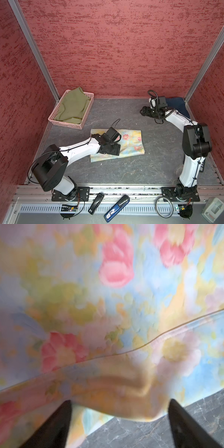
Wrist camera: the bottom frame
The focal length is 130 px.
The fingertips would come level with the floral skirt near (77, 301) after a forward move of 40 millimetres.
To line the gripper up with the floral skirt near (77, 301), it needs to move 32 millimetres to the left.
